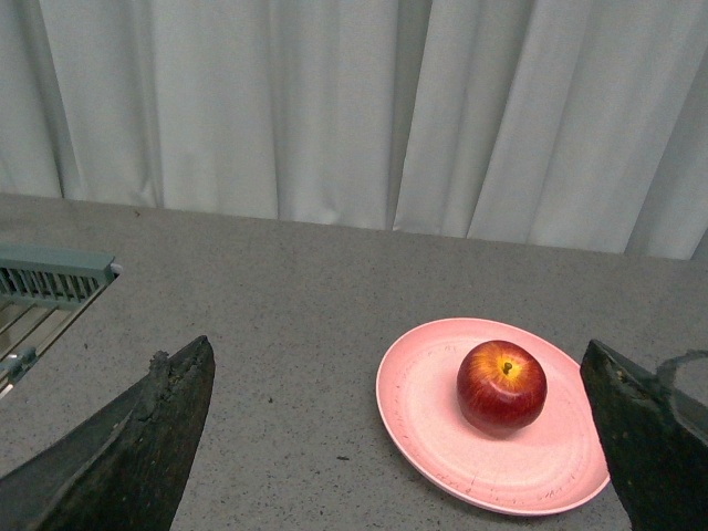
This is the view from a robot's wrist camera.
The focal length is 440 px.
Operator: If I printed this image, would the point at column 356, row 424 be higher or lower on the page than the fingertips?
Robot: lower
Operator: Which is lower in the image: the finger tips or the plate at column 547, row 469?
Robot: the plate at column 547, row 469
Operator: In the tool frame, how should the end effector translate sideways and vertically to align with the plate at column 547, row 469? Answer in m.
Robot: right 0.160m / down 0.275m
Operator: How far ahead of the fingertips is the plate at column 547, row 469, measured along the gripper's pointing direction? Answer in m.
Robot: 0.167m
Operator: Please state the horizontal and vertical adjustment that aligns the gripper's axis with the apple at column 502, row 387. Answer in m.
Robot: right 0.120m / down 0.211m
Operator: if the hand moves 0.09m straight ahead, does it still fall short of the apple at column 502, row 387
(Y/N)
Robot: Y
